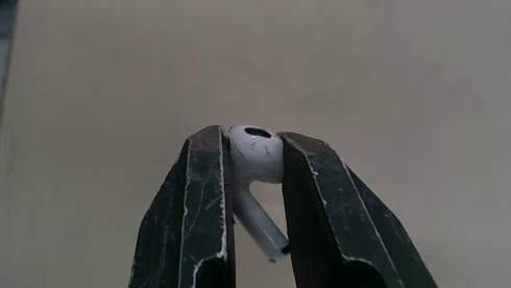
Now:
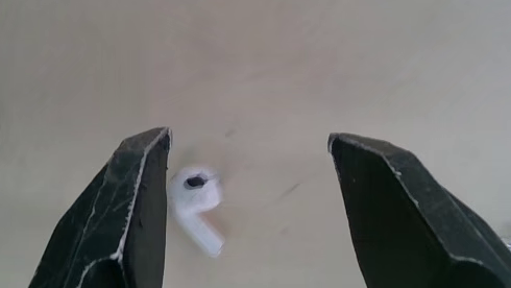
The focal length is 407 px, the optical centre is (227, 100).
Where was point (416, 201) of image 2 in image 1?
on the gripper
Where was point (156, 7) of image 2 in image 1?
[191, 27]
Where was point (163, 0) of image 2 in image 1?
[198, 19]
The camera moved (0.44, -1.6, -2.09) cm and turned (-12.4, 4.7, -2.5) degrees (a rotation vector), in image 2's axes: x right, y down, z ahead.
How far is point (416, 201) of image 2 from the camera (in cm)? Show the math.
Same point in image 1: it moves with the camera, so can't triangulate
Depth ≈ 6.7 cm
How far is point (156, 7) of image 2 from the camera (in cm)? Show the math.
Same point in image 1: (191, 27)
Lens distortion: small
Without the rotation = (191, 27) rotated by (12.4, -4.7, 2.5) degrees = (159, -73)
Shift in y = -73 - 7 = -80 px
Pixels from centre = -73 - 100 = -173 px
Depth = (focal length × move down - pixels from centre × move ahead) / shift = (407 × (-1.6) - (-173) × (-2.09)) / (-80) = (-651.2 - 361.57) / (-80) = -1012.77 / (-80) = 12.7 cm
